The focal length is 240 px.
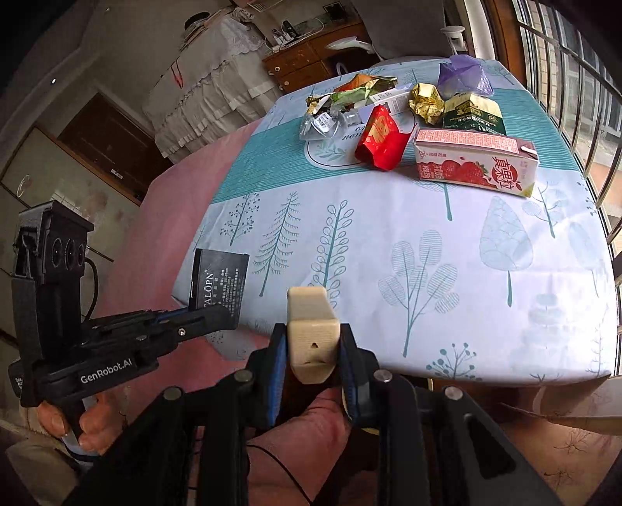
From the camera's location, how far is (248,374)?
0.257 ft

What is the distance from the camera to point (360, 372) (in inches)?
3.20

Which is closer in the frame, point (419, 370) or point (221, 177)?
point (419, 370)

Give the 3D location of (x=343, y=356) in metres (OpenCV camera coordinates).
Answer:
(0.014, 0.038, 0.098)

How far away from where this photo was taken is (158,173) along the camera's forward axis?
8.834 feet

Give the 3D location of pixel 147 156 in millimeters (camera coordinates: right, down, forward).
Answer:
(-2360, -1594, 2523)

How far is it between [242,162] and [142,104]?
2.509 meters

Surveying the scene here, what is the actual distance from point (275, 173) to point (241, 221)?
0.104 m

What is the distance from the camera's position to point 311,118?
320 mm

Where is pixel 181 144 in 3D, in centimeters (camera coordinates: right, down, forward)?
(-124.0, -117.5, 179.5)

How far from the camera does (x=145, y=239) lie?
3.588 feet

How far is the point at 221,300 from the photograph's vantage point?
0.163m

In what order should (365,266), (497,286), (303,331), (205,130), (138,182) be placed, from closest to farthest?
(303,331), (497,286), (365,266), (205,130), (138,182)

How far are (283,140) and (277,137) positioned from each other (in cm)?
3.3

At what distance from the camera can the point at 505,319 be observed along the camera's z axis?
14.5 centimetres

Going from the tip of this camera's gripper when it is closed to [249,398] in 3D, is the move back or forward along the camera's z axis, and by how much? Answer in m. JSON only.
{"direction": "back", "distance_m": 0.057}

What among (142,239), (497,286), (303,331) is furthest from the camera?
(142,239)

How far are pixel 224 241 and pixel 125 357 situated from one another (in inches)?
12.23

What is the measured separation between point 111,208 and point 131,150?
1.151m

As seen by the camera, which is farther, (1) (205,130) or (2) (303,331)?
(1) (205,130)

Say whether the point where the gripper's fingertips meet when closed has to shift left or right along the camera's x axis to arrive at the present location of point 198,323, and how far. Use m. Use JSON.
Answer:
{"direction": "left", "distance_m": 0.077}

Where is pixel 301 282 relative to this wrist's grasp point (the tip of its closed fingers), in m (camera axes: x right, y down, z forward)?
(-0.013, -0.021, 0.136)

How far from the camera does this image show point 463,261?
0.607 feet

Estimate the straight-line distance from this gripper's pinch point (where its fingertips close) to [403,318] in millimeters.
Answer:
103

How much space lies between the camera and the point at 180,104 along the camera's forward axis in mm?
1439

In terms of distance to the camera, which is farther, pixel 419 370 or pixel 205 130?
pixel 205 130

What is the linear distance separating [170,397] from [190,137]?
89.81 inches
